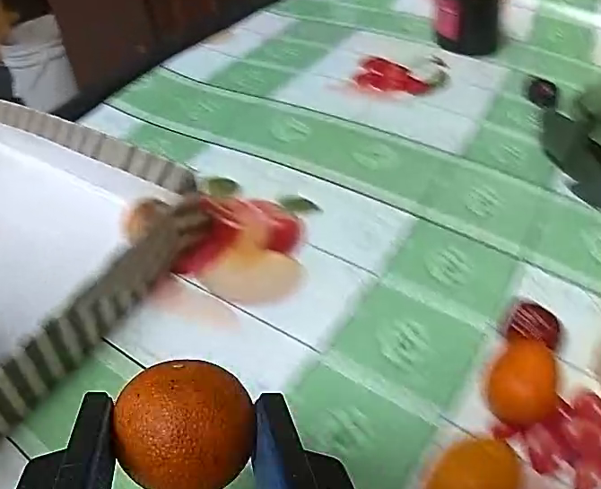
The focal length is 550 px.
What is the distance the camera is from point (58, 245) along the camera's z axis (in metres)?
0.26

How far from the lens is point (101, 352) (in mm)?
222

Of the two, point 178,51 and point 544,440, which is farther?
point 178,51

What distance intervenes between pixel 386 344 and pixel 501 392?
55mm

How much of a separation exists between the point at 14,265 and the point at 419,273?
0.648ft

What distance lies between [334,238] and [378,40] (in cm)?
24.0

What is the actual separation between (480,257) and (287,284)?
0.09m

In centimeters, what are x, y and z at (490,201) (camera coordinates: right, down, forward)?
(10.2, -2.3, 28.3)

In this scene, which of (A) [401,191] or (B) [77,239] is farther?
(A) [401,191]

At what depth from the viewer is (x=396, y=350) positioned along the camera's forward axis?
220 mm

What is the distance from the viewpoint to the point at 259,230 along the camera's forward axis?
0.27 metres

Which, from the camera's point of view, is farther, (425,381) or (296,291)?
(296,291)

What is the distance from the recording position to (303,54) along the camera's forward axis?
422 millimetres

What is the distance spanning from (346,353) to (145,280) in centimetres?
9.4

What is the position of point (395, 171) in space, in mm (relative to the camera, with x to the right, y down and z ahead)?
(53, -40, 304)

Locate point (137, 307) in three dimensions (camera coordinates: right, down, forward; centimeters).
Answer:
(-7.3, 2.8, 24.0)

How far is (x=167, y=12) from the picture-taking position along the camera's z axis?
1374mm

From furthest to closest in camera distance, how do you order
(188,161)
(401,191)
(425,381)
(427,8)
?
(427,8)
(188,161)
(401,191)
(425,381)

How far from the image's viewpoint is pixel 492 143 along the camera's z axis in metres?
0.32

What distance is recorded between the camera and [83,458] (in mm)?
87

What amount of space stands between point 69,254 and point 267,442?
0.634 feet

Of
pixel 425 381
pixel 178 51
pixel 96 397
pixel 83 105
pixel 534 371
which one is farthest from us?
pixel 178 51

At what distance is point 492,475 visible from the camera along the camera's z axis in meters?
0.15
